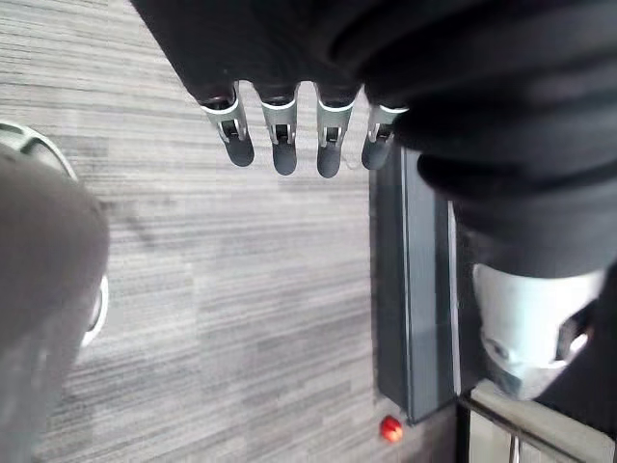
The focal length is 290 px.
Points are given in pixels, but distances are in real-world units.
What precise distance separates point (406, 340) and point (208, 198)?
56.2 cm

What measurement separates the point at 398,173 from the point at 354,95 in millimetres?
618

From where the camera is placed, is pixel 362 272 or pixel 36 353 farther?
pixel 362 272

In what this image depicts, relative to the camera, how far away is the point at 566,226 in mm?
65

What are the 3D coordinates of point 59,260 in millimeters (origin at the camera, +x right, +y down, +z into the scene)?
(-150, 12, 170)

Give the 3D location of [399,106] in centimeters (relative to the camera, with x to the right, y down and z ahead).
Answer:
(1.9, -3.2, 7.0)

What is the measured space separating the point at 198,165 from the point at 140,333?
340mm

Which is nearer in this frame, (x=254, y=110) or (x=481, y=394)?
(x=254, y=110)

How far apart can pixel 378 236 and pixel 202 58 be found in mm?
749

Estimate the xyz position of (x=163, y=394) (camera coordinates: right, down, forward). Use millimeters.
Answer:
(-305, 306, 582)

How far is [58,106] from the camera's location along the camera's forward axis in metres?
0.475

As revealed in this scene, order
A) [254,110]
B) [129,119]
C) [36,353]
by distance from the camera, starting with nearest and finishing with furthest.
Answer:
[36,353] < [129,119] < [254,110]

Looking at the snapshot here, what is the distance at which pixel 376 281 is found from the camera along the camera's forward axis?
82.1cm

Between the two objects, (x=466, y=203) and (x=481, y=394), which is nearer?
(x=466, y=203)

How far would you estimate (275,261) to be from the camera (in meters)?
0.677

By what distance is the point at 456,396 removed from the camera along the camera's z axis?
2.663 feet

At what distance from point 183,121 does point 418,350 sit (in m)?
0.739

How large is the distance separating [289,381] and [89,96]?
70.1cm

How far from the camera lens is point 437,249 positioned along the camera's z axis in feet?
2.406

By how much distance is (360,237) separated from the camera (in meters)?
0.786

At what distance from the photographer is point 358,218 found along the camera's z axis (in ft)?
2.553

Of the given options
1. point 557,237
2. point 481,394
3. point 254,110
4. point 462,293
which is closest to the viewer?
point 557,237

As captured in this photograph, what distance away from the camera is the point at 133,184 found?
0.534 meters
